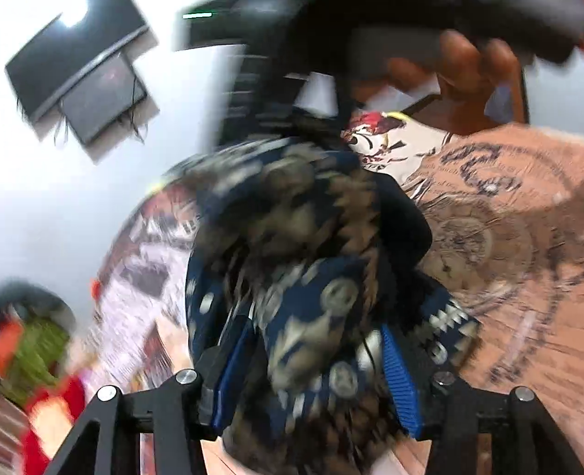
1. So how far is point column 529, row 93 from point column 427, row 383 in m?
roughly 1.400 m
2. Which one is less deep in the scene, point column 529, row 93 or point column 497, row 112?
point column 529, row 93
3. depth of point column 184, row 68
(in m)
roughly 1.180 m
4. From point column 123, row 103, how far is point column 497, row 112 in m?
roughly 2.012 m
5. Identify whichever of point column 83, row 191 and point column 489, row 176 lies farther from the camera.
point column 83, row 191
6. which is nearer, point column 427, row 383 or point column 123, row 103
point column 427, row 383
